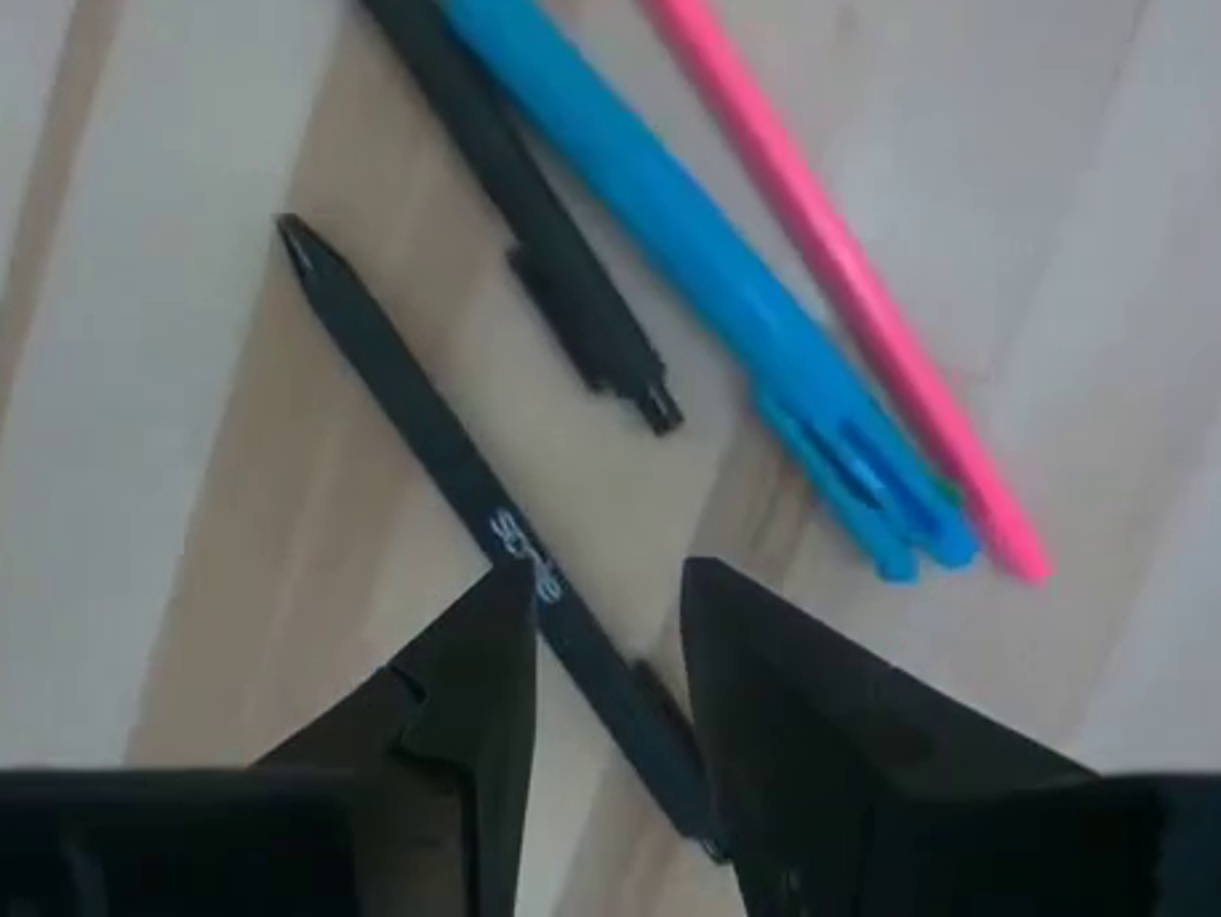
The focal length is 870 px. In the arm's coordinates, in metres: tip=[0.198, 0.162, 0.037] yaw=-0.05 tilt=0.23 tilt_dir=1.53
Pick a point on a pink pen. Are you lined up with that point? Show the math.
Pink pen: at (833, 251)
Where the gripper would land: (583, 504)
Error right in the image ≈ 0.044 m
Error up in the image ≈ 0.046 m
Image right, in the arm's axes = (cos(yaw), sin(yaw)) = (cos(-0.05), sin(-0.05)) = (0.999, -0.050)
Image up, in the arm's axes = (-sin(yaw), cos(yaw)) = (0.050, 0.999)
Move = error right * image right + error up * image up = 0.044 * (0.999, -0.050) + 0.046 * (0.050, 0.999) = (0.046, 0.044) m
Target = tip + move = (0.198, 0.162) + (0.046, 0.044) = (0.244, 0.206) m
Length of the move = sqrt(0.046^2 + 0.044^2) = 0.064 m
Lined up (within 0.02 m)? 0.064 >= 0.02, so no
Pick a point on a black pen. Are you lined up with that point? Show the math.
Black pen: at (446, 438)
Where the gripper would land: (583, 504)
Error right in the image ≈ -0.025 m
Error up in the image ≈ 0.013 m
Image right, in the arm's axes = (cos(yaw), sin(yaw)) = (cos(-0.05), sin(-0.05)) = (0.999, -0.050)
Image up, in the arm's axes = (-sin(yaw), cos(yaw)) = (0.050, 0.999)
Move = error right * image right + error up * image up = -0.025 * (0.999, -0.050) + 0.013 * (0.050, 0.999) = (-0.024, 0.014) m
Target = tip + move = (0.198, 0.162) + (-0.024, 0.014) = (0.174, 0.176) m
Length of the move = sqrt((-0.024)^2 + 0.014^2) = 0.028 m
Lined up (within 0.02 m)? 0.028 >= 0.02, so no
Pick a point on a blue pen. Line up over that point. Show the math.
Blue pen: at (697, 251)
Where the gripper would land: (583, 504)
Error right in the image ≈ 0.019 m
Error up in the image ≈ 0.046 m
Image right, in the arm's axes = (cos(yaw), sin(yaw)) = (cos(-0.05), sin(-0.05)) = (0.999, -0.050)
Image up, in the arm's axes = (-sin(yaw), cos(yaw)) = (0.050, 0.999)
Move = error right * image right + error up * image up = 0.019 * (0.999, -0.050) + 0.046 * (0.050, 0.999) = (0.021, 0.045) m
Target = tip + move = (0.198, 0.162) + (0.021, 0.045) = (0.219, 0.207) m
Length of the move = sqrt(0.021^2 + 0.045^2) = 0.050 m
Lined up already (within 0.02 m)? 0.050 >= 0.02, so no
